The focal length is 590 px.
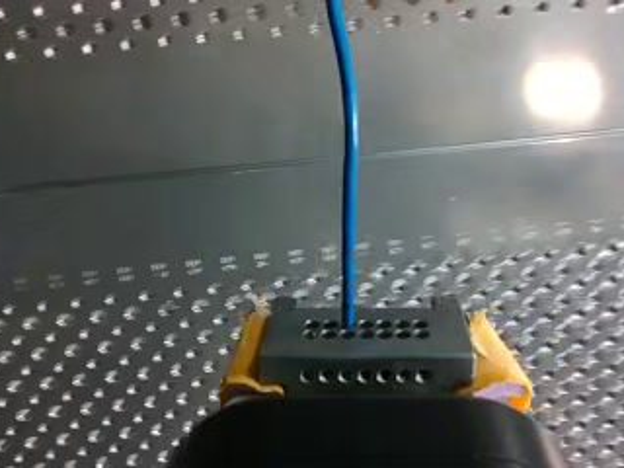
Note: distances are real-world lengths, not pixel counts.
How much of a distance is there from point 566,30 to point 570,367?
20.4 cm

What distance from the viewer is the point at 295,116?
0.328m

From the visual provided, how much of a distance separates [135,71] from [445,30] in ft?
0.547

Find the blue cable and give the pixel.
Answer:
(348,147)

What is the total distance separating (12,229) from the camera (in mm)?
347

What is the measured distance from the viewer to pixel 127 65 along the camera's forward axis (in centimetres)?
32.3

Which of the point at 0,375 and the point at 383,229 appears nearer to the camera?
the point at 383,229

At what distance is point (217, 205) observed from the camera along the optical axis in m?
0.341

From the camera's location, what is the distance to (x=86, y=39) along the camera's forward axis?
12.59 inches

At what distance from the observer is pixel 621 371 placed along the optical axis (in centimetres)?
36.3

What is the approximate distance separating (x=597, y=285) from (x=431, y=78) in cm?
16.2

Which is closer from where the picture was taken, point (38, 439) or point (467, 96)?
point (467, 96)

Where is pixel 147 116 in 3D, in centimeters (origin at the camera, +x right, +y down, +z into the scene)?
(-8.9, -6.4, 32.9)

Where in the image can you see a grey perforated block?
(363, 350)

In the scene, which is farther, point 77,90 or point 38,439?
point 38,439

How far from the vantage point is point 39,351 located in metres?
0.370

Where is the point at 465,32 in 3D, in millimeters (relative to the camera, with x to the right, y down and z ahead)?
(82, -108, 314)

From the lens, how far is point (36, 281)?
355 mm

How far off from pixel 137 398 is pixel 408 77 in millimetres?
253
